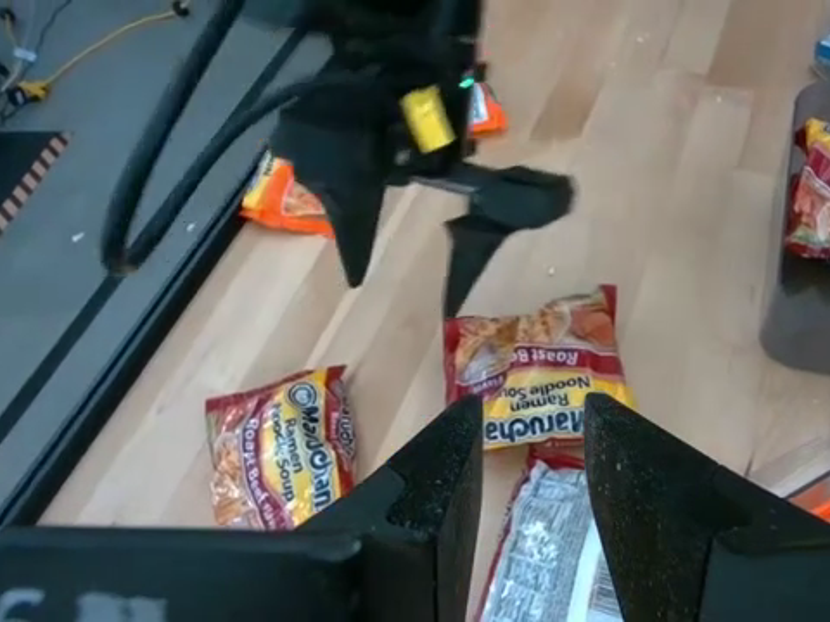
1. which direction should the robot hand go, and how much, to face the packet at <279, 424> straight on
a: 5.8 inches right / 5.7 inches up
b: 5.8 inches right / 5.7 inches down
c: 5.8 inches left / 5.7 inches down
d: 5.8 inches left / 5.7 inches up
c
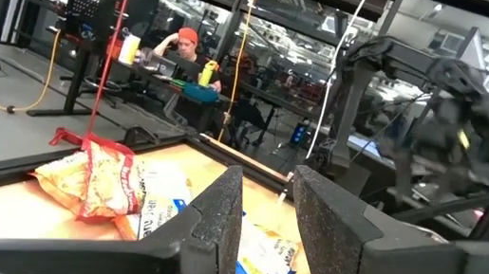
2. which direction should the robot hand go, and how much, to face the packet at <114, 183> straight on
a: 7.2 inches right / 6.6 inches down
b: 7.2 inches right / 6.6 inches up
c: 7.2 inches left / 6.6 inches down
d: 7.2 inches left / 6.6 inches up
c
